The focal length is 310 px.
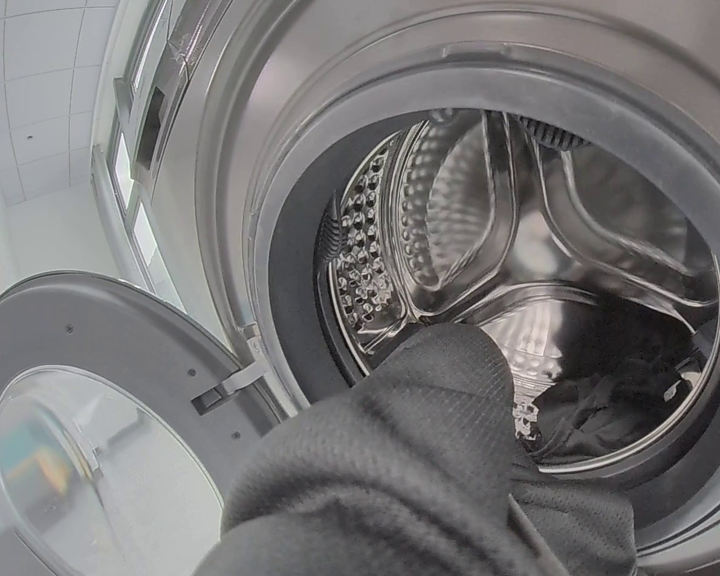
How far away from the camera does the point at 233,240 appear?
239 millimetres

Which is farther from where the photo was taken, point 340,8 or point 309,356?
point 309,356

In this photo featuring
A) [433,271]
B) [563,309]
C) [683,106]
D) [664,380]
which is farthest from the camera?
[433,271]

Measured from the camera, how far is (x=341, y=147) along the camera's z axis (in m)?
0.141

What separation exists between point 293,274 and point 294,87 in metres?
0.131

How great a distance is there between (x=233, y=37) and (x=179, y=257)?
0.787 ft

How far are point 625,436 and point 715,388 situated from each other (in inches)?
6.03

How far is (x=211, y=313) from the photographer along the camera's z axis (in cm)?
31.5

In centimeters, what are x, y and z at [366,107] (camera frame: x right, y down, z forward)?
(0.0, -7.1, 11.4)

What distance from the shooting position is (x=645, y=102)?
0.055 metres

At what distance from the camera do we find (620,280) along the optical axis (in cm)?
29.1

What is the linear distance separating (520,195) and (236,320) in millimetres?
337

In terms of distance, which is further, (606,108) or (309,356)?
(309,356)

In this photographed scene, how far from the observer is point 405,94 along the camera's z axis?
0.101 m

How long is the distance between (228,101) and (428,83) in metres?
0.143

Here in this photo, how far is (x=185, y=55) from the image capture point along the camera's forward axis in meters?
0.179

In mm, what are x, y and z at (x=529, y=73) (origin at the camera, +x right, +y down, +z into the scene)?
(47, -65, 72)

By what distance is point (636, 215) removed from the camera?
0.257m

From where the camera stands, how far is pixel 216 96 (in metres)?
0.179

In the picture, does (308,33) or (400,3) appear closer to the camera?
(400,3)

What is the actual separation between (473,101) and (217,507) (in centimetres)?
37.1

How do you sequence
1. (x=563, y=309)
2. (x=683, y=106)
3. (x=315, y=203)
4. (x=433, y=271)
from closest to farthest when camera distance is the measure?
(x=683, y=106)
(x=315, y=203)
(x=563, y=309)
(x=433, y=271)

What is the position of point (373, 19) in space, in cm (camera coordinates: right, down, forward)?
(0.0, -10.9, 10.4)
